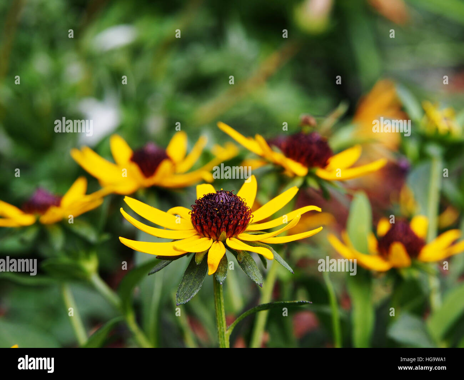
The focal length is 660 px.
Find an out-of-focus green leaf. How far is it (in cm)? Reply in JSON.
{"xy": [361, 308], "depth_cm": 24.0}
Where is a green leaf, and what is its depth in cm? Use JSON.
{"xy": [267, 308], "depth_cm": 18.6}
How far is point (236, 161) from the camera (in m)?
0.245
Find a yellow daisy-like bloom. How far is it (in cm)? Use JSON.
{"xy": [218, 224], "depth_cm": 18.7}
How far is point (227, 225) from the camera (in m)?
0.188
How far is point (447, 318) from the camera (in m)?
0.240
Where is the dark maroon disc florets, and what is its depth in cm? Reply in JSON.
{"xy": [304, 148], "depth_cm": 22.3}
